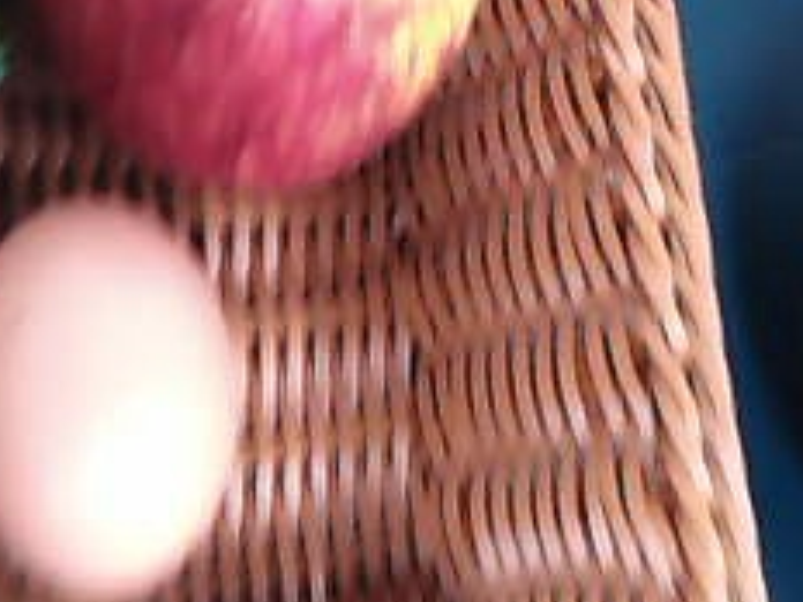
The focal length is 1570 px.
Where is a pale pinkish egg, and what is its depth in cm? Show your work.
Location: (95, 354)
Edges: (96, 202), (96, 600)
Apparent size = 600 - 202 = 398 px
True size ~ 6.1 cm
Distance = focal length * true size / apparent size = 1570 * 6.1 / 398 = 24.1 cm
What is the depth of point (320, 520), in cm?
28.0
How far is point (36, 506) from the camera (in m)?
0.233
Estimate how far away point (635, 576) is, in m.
0.250
